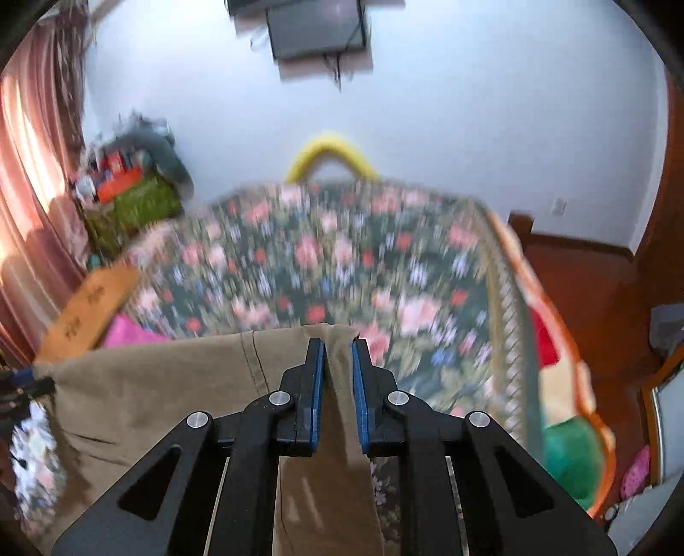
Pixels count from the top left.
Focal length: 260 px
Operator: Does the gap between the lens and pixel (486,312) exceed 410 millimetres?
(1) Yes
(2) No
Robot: 2
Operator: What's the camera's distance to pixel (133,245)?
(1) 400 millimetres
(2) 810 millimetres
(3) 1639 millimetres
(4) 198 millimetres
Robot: 2
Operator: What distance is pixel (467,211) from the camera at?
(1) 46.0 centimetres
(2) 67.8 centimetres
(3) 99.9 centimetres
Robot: 1
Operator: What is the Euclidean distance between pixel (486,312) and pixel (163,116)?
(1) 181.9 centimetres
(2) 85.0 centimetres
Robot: 1
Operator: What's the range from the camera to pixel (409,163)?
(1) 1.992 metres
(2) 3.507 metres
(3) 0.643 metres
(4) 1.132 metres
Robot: 4
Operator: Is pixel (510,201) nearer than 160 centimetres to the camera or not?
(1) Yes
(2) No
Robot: 1
